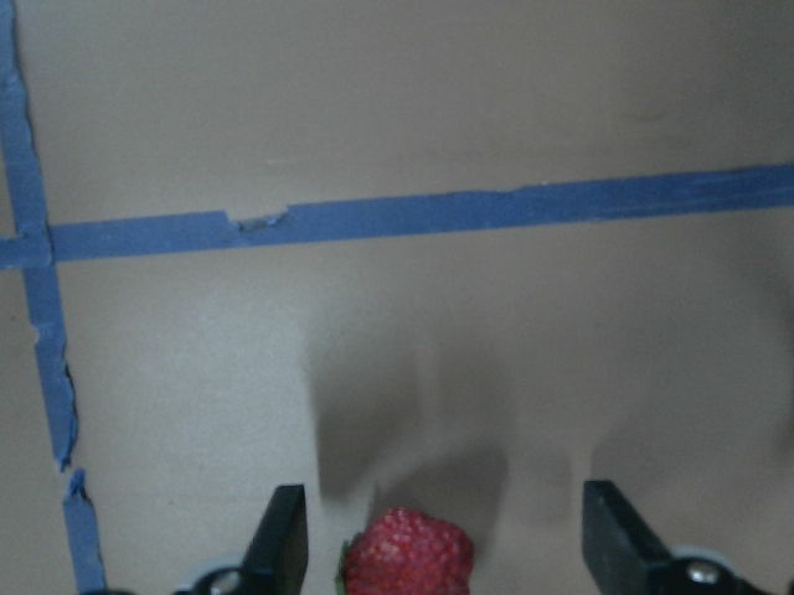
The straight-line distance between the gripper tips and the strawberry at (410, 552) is 29 mm.
